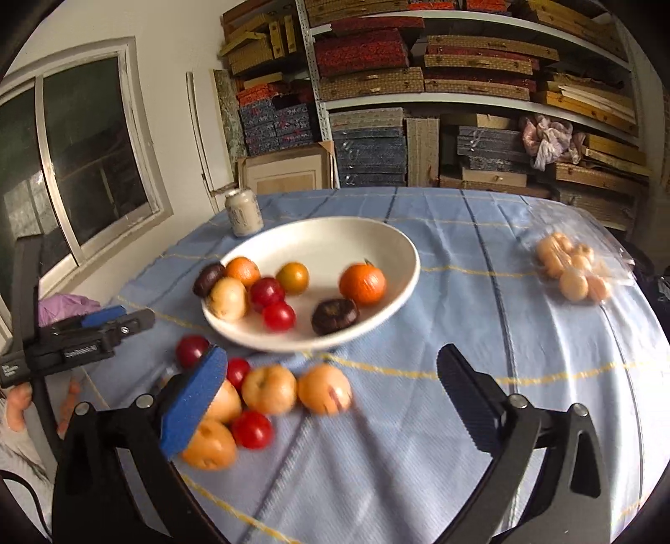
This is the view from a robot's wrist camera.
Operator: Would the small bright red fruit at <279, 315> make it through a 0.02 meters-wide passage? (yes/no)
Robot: No.
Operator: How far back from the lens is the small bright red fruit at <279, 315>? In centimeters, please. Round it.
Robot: The camera is 23 centimeters from the small bright red fruit at <279, 315>.
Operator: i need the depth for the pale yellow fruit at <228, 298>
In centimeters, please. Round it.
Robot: I'd say 25 centimeters.
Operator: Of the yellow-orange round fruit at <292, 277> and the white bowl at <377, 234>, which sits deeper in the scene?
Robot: The white bowl is further away.
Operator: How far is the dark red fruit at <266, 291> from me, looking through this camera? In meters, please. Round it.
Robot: That's 0.25 meters.
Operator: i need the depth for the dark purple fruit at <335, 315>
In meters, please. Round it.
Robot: Around 0.22 meters.
